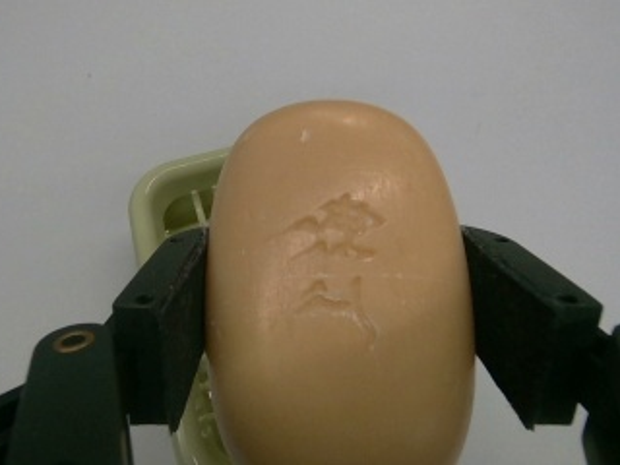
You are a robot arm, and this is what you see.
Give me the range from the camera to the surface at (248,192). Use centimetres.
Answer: approximately 8.2 cm
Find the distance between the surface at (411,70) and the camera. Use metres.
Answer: approximately 0.243 m
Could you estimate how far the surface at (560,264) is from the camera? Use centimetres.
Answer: approximately 18.9 cm
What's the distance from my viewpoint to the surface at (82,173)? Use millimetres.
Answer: approximately 196 mm
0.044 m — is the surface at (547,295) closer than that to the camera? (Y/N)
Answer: N
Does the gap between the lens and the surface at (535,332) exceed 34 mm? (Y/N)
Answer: Y
